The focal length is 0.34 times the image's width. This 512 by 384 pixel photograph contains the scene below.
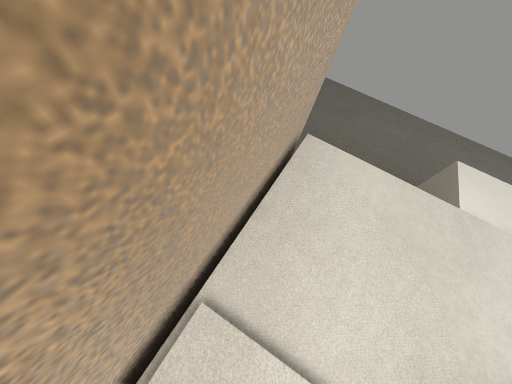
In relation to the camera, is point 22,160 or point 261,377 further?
point 261,377

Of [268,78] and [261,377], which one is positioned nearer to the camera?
[268,78]

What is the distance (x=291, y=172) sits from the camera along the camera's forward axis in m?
0.658

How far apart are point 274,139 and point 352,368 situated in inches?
20.76

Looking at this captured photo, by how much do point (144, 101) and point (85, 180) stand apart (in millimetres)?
56

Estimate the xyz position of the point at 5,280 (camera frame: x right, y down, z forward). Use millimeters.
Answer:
(-127, 45, 96)

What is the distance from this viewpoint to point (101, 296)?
172 mm

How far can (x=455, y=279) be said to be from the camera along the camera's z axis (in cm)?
53.5

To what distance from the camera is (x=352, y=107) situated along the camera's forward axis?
212.3 cm

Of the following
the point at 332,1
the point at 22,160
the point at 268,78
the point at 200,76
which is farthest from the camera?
the point at 332,1

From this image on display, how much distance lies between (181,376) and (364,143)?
2.059 m

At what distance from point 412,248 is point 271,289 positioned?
451mm

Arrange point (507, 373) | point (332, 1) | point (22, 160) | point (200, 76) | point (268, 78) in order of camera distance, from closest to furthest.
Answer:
point (22, 160) → point (200, 76) → point (268, 78) → point (332, 1) → point (507, 373)

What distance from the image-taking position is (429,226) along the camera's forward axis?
617 millimetres

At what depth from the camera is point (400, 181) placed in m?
0.705

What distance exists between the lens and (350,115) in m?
2.037

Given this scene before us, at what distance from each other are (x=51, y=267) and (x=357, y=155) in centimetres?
195.8

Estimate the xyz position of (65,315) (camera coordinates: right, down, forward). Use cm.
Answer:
(-14.6, 9.5, 14.5)

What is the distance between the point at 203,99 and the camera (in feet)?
0.513

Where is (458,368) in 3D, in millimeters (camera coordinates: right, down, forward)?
(457, 398, 426)

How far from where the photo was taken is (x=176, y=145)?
156 millimetres

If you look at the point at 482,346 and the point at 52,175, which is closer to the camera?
the point at 52,175

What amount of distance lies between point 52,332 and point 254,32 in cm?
29.3
